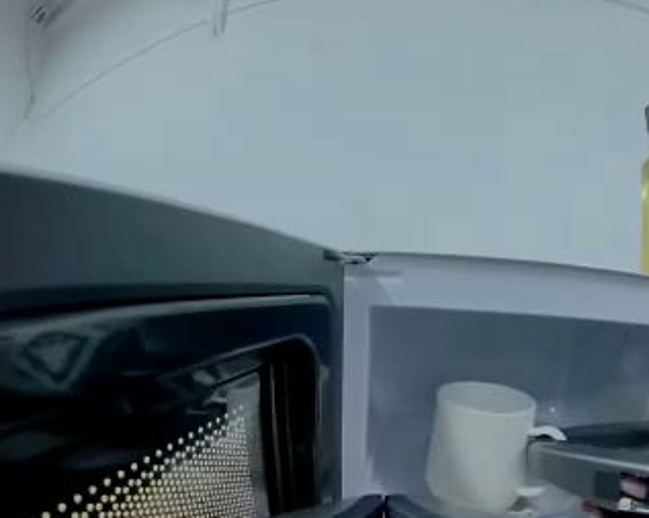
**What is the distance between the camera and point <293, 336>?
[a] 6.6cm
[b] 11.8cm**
b

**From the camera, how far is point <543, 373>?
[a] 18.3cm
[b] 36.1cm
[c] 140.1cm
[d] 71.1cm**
b

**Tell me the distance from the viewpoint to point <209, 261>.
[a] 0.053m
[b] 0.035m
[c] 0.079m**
c

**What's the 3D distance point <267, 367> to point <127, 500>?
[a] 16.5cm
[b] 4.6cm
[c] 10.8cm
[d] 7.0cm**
d

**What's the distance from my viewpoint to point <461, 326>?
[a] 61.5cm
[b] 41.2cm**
b

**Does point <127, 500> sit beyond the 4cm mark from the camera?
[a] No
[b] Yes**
b

